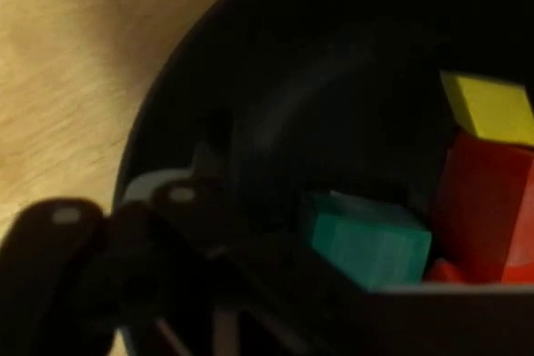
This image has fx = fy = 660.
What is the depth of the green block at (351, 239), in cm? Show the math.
Physical size ≈ 4.1 cm
Opposite edges: (301, 229), (428, 256)
Size in the image = sqrt((428 - 301)^2 + (256 - 229)^2) = 130 px
Depth = focal length * physical size / size in the image = 660 * 4.1 / 130 = 20.8 cm
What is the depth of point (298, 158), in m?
0.229
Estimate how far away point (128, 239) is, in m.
0.112
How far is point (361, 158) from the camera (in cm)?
23.0
